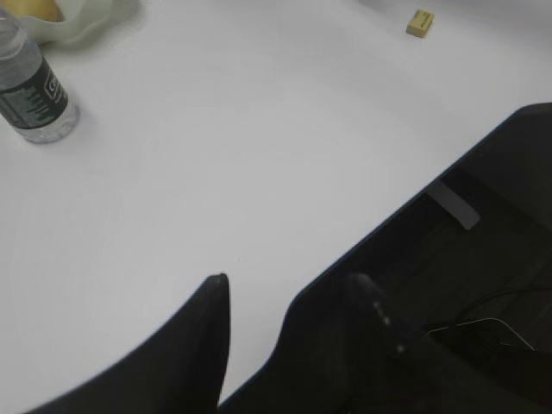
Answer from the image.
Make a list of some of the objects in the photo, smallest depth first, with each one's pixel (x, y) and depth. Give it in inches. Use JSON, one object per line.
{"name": "clear plastic water bottle", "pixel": [33, 100], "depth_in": 14.6}
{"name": "white bowl", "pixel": [78, 15], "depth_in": 18.1}
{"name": "small yellow block", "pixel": [421, 22], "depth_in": 19.0}

